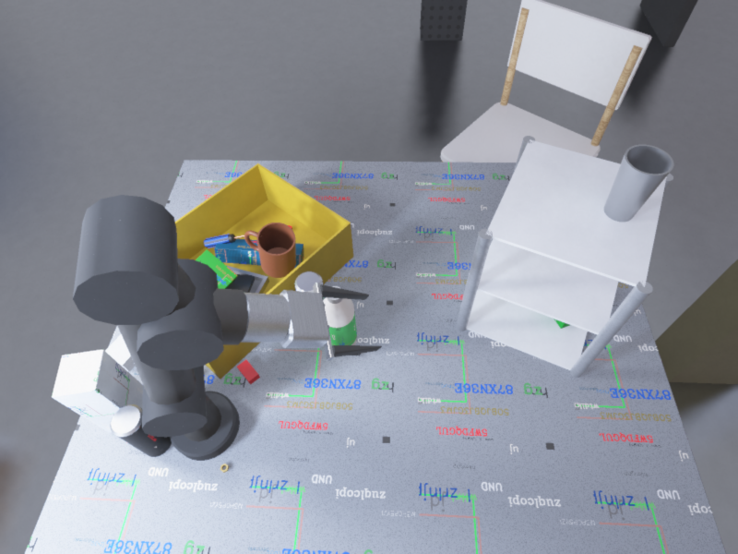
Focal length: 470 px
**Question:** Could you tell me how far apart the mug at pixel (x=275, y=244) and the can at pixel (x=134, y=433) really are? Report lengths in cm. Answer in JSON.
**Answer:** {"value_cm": 45.7}

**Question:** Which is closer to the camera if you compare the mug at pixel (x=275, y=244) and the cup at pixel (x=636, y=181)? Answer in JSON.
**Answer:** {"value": "cup"}

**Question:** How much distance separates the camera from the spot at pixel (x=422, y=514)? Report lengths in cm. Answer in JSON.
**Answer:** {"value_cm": 78.5}

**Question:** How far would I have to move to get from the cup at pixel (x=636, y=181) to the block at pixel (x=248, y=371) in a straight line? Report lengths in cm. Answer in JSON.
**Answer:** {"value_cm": 74.6}

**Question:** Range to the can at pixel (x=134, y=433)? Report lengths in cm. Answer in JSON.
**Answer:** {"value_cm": 75.2}

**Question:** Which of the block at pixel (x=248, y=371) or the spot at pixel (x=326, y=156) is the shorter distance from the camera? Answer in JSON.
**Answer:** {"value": "block at pixel (x=248, y=371)"}

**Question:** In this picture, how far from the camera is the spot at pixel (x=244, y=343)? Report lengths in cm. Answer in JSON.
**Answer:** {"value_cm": 93.6}

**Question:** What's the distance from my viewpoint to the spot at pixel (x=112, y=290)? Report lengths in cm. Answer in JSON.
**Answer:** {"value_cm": 44.0}

